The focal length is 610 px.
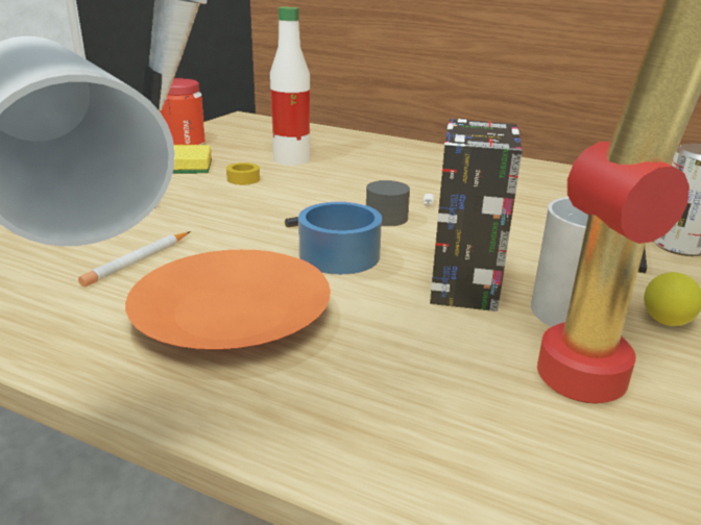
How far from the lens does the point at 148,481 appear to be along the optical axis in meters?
1.252

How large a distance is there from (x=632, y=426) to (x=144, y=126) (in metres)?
0.392

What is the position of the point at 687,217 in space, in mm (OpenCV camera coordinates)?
(392, -53, 694)

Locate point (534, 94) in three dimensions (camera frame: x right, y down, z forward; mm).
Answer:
(331, -303, 1088)

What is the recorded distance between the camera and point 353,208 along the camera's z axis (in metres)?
0.708

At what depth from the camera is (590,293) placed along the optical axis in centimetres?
44.7

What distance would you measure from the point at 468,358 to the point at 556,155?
2.329ft

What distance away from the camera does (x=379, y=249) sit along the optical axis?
2.219 ft

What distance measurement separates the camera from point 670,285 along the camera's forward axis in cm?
55.2

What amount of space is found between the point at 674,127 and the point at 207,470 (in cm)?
38.0

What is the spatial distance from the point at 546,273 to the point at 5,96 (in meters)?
0.453

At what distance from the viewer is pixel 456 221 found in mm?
559

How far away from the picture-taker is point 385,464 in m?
0.413

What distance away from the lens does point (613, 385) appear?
0.461m

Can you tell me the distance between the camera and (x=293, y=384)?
1.601 ft

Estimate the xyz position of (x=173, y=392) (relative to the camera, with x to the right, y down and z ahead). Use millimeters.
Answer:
(-135, 100, 478)

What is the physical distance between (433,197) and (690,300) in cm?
38.0

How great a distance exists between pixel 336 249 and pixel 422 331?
139mm
